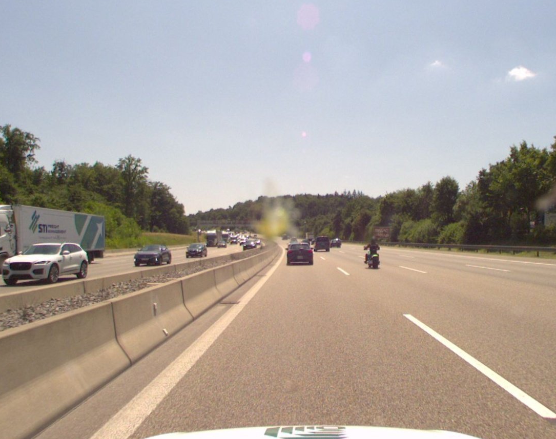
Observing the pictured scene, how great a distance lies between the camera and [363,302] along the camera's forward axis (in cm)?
1191

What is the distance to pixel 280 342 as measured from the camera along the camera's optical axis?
7.44 metres

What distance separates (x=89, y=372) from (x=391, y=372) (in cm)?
326

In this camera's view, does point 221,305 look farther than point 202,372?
Yes

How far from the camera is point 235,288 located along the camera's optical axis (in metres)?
15.9

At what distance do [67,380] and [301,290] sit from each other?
1065cm

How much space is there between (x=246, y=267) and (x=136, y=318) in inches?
522

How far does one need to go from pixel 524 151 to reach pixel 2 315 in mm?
58459

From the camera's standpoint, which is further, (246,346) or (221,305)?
(221,305)

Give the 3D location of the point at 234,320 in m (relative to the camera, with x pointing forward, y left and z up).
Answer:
(9.64, 0.81, -1.95)

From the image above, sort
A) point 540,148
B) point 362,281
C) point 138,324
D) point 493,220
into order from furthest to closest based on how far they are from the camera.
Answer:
point 493,220
point 540,148
point 362,281
point 138,324

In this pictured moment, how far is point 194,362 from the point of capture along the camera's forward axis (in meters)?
6.31

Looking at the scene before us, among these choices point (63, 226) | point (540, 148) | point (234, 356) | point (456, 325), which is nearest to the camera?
point (234, 356)

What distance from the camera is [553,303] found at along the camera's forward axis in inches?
423

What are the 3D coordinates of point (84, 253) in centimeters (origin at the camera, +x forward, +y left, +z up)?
(2350, 894, -161)

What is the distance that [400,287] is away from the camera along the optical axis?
15454 mm

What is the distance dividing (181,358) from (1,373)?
2.84m

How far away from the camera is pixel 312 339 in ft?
25.0

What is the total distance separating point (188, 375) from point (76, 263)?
60.7 ft

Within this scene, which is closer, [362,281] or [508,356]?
[508,356]

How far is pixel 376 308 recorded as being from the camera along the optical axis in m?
10.8

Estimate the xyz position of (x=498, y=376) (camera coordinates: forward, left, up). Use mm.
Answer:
(5197, -2389, -1679)

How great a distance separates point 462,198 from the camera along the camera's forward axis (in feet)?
238
